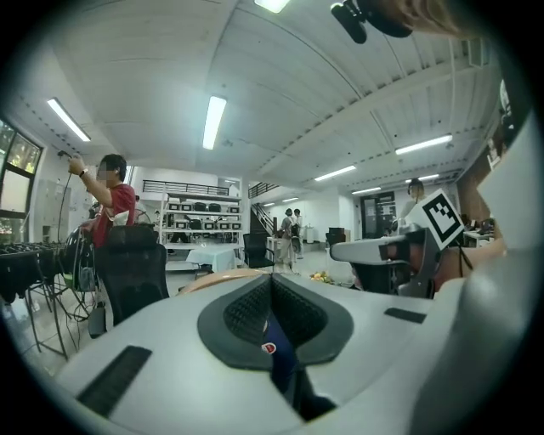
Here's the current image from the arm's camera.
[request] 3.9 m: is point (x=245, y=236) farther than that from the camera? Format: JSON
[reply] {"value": false}
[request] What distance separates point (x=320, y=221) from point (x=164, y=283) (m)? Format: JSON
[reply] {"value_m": 5.35}
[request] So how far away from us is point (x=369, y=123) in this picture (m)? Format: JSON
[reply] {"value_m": 1.64}
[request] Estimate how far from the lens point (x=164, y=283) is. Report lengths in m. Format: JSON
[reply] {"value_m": 0.73}
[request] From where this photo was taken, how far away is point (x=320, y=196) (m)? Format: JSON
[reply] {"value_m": 5.23}
